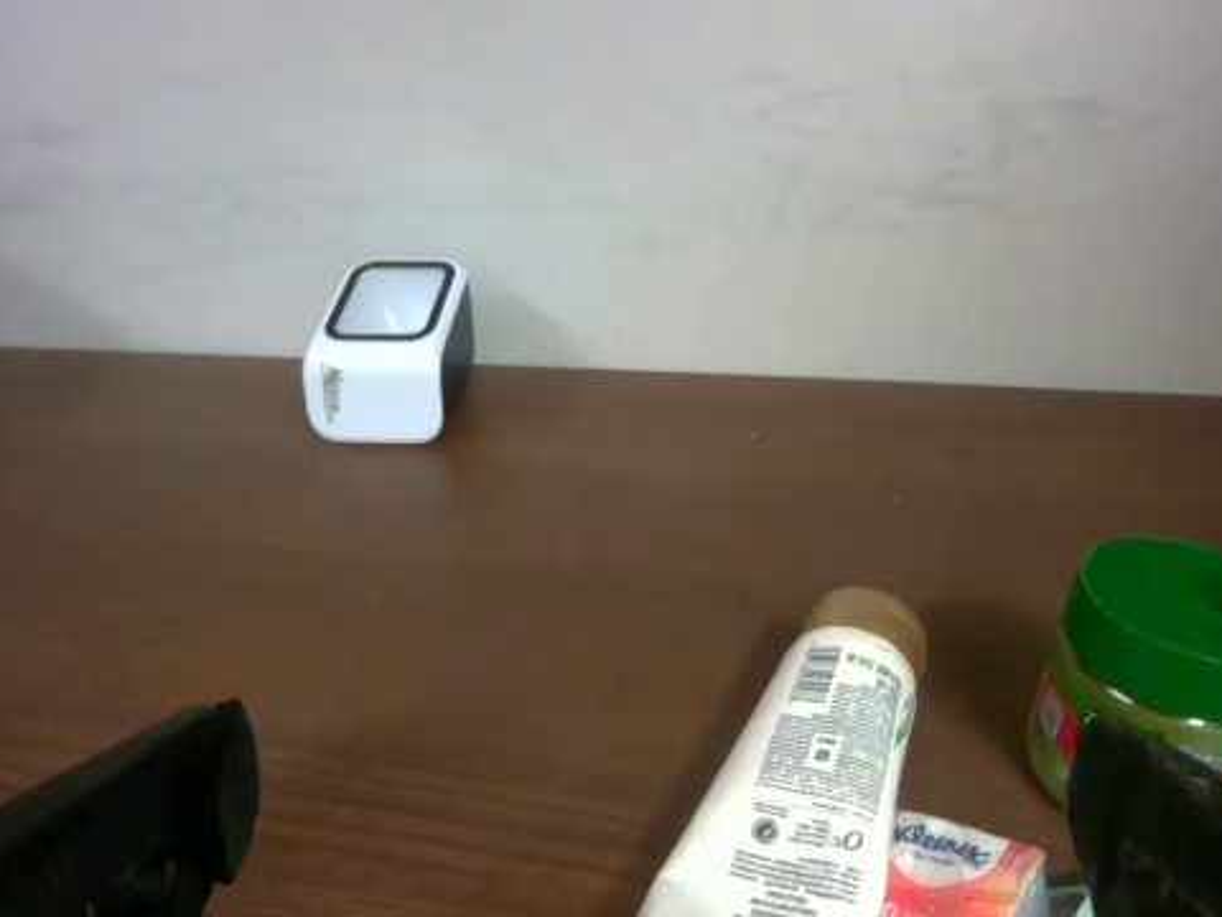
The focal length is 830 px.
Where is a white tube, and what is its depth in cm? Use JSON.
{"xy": [782, 844], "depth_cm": 23.6}
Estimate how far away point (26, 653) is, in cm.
36.8
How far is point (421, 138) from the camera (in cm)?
57.6
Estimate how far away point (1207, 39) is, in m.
0.485
